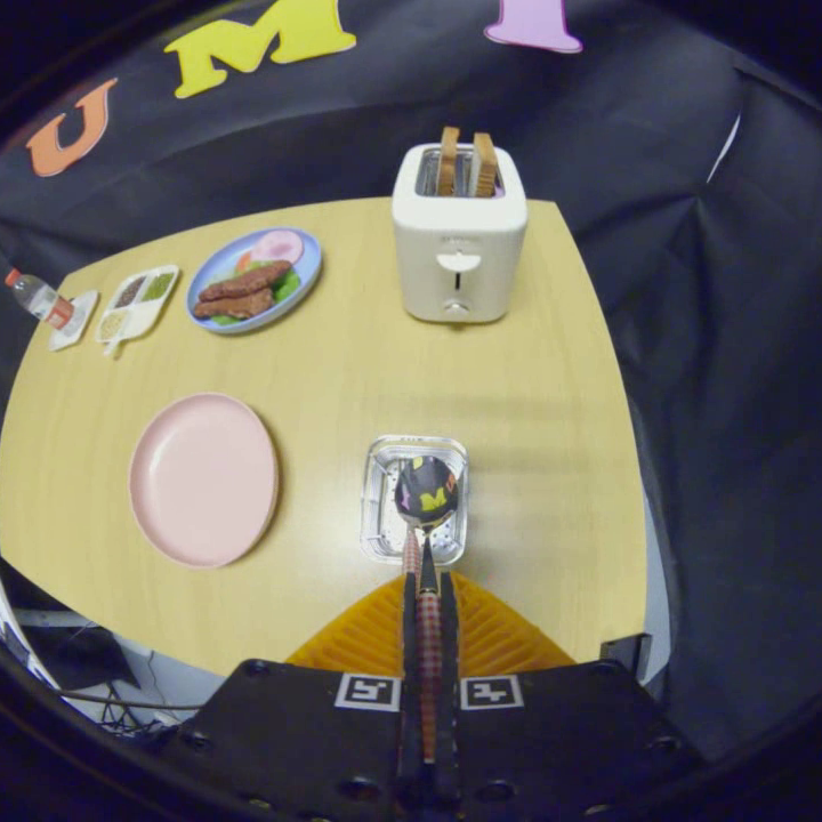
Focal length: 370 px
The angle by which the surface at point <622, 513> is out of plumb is 90°.
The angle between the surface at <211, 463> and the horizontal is 1°.
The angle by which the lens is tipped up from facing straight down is 22°.
